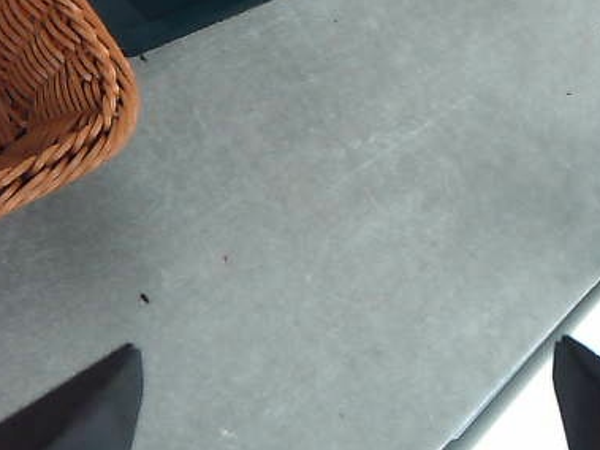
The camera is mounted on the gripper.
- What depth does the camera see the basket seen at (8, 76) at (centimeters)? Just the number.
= 32.6
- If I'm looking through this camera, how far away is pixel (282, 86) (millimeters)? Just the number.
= 398
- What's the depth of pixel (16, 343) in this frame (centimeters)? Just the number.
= 31.5
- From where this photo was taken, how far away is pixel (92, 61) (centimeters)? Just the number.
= 29.5
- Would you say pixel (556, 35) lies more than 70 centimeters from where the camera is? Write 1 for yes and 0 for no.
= 0
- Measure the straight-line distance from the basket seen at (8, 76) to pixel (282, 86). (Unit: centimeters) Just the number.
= 13.9
